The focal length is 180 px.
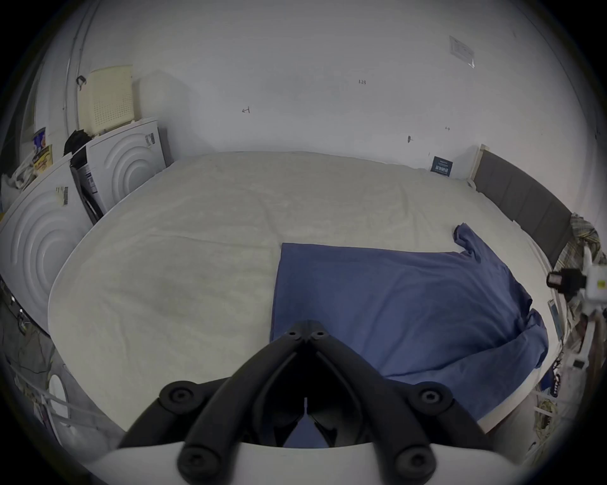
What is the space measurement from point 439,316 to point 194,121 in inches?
56.25

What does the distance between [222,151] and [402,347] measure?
1.266m

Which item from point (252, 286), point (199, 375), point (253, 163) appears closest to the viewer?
point (199, 375)

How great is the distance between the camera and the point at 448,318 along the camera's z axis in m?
0.213

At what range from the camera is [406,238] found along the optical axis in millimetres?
376

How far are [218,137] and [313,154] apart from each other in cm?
62.1

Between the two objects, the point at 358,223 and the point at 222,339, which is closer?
the point at 222,339

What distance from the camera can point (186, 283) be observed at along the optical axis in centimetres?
25.9

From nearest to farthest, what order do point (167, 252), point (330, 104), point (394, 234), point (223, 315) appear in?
point (223, 315) → point (167, 252) → point (394, 234) → point (330, 104)

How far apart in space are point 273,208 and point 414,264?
337 millimetres

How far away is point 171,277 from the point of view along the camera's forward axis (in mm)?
265

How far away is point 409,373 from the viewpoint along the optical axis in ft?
0.523

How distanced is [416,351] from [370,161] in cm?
95.3

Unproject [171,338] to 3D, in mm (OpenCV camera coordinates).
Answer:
(-188, 137, 188)

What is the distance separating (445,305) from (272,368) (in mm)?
307

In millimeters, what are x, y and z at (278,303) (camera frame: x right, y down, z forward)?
(-35, 86, 247)

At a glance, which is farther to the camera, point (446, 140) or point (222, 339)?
point (446, 140)

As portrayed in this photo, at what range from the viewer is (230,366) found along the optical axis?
0.177 m

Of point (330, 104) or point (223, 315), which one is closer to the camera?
point (223, 315)

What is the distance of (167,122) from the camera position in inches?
32.23

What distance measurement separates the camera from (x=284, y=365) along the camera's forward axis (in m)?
0.067

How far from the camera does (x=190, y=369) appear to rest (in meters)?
0.163

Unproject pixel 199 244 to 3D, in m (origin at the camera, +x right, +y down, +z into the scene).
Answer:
(-0.213, 0.003, 0.327)
